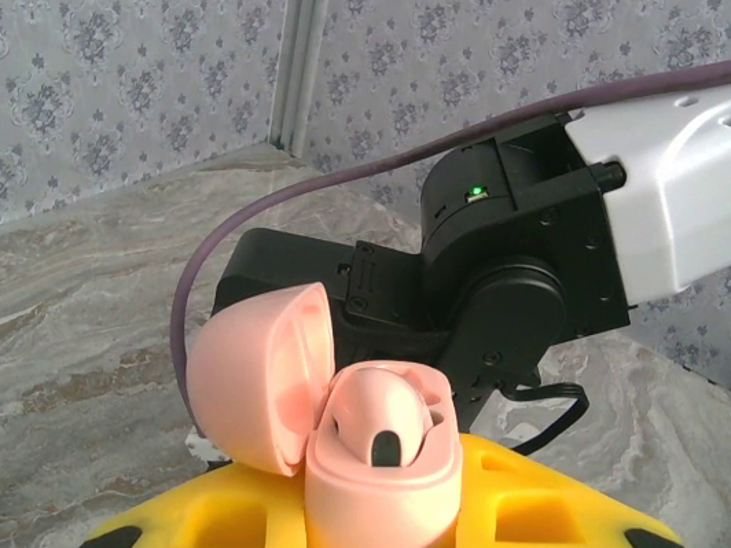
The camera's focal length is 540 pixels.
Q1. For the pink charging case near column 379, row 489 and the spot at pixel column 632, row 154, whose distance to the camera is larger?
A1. The spot at pixel column 632, row 154, by depth.

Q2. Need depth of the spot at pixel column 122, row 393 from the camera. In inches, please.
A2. 16.0in from the camera.

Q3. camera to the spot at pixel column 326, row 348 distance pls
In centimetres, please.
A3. About 7.3cm.

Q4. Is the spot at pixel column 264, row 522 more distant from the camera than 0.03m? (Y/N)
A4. Y.

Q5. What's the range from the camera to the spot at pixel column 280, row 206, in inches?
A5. Roughly 26.2in.

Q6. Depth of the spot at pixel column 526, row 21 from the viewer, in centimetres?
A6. Depth: 60.8cm.

